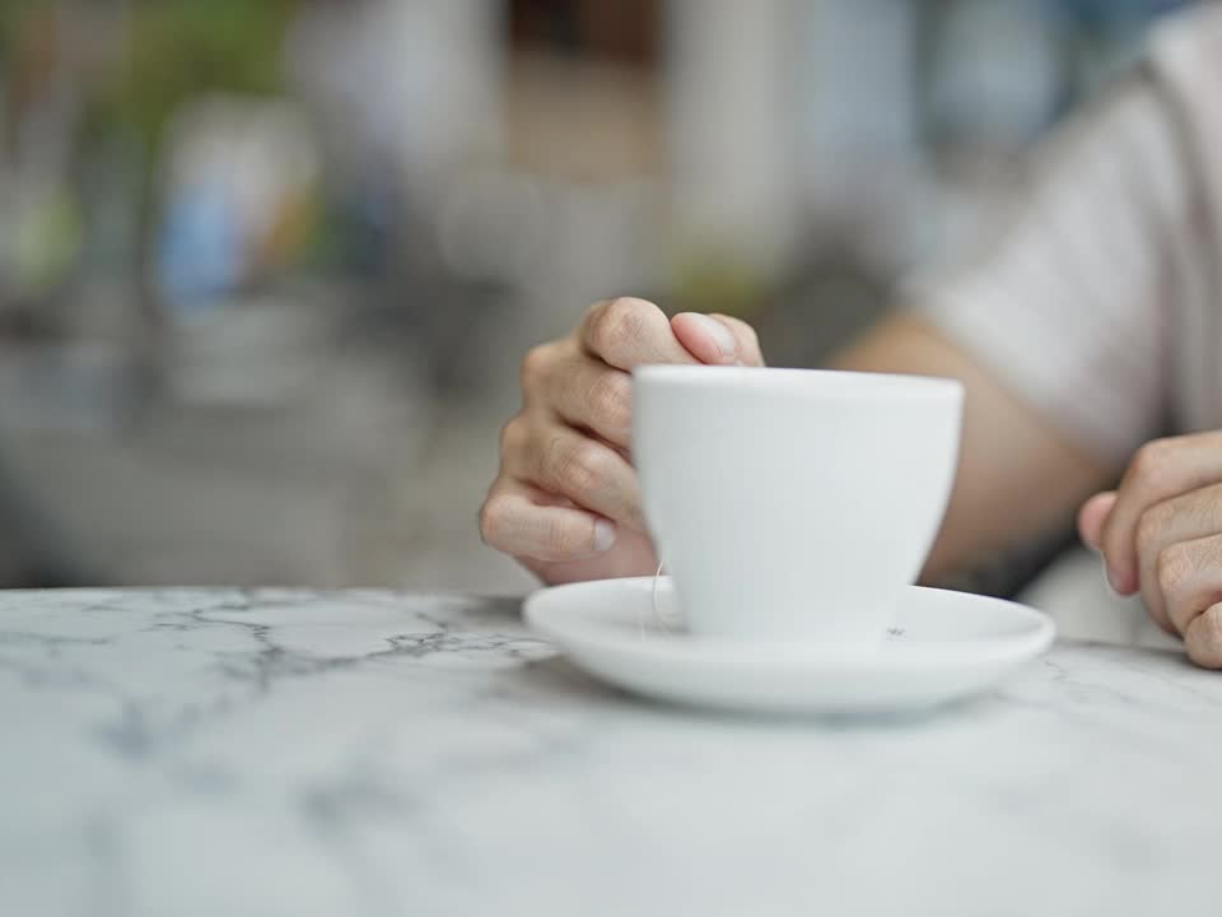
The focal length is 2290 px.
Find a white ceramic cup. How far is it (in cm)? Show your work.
Pixel: (794, 493)
Endpoints: (640, 487), (947, 499)
Size in the image = sqrt((947 - 640)^2 + (499 - 487)^2) = 307 px
Real size ≈ 9.0 cm
Distance from the camera = focal length * real size / size in the image = 2290 * 9.0 / 307 = 67.1 cm
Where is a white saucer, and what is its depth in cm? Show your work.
Pixel: (789, 674)
Endpoints: (530, 620), (1039, 655)
Size in the image = sqrt((1039 - 530)^2 + (655 - 620)^2) = 510 px
Real size ≈ 14.7 cm
Distance from the camera = focal length * real size / size in the image = 2290 * 14.7 / 510 = 66.0 cm
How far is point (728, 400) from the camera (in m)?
0.66
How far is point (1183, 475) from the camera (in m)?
0.83
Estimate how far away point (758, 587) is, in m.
0.68
